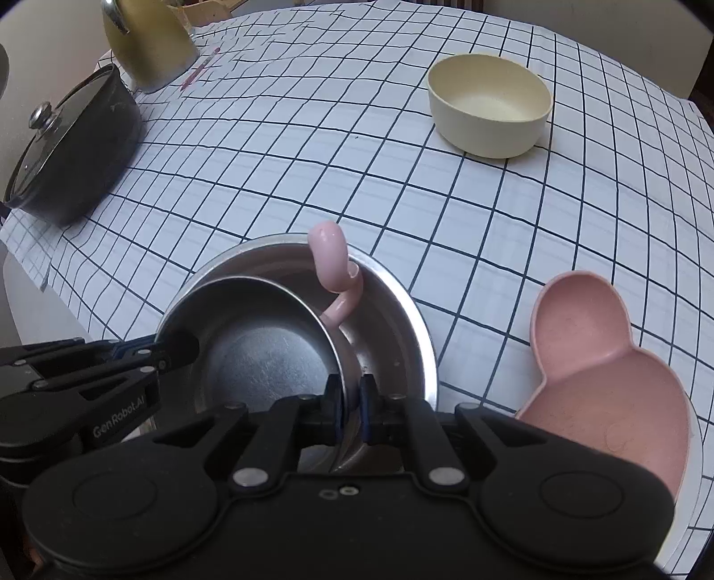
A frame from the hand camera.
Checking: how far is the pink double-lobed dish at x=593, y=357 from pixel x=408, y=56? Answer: 38.8 centimetres
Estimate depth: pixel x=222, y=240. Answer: 28.4 centimetres
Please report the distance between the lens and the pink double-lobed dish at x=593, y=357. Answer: 15.9 centimetres
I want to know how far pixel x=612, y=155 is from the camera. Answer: 23.5 centimetres
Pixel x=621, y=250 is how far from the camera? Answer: 20.7 centimetres
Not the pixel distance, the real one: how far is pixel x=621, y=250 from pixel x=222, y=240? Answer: 35.1 centimetres
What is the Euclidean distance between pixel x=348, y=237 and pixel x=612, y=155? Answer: 28.7 centimetres
